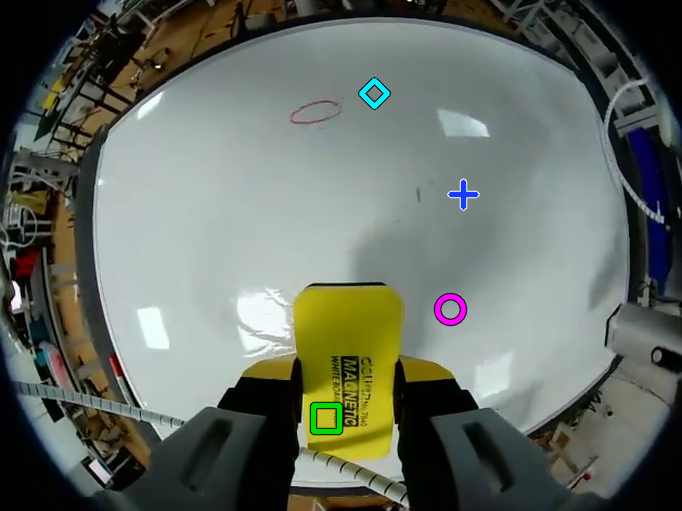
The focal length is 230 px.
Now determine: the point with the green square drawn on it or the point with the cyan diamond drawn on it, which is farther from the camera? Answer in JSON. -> {"estimate": "point with the cyan diamond drawn on it"}
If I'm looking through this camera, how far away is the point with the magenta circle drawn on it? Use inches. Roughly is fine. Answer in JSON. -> {"estimate_in": 7}
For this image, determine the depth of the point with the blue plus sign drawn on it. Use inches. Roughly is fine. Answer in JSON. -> {"estimate_in": 7}
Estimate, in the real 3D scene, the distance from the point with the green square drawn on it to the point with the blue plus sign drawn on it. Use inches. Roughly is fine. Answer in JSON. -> {"estimate_in": 7}
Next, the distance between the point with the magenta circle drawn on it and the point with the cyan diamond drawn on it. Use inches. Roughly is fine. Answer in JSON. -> {"estimate_in": 8}
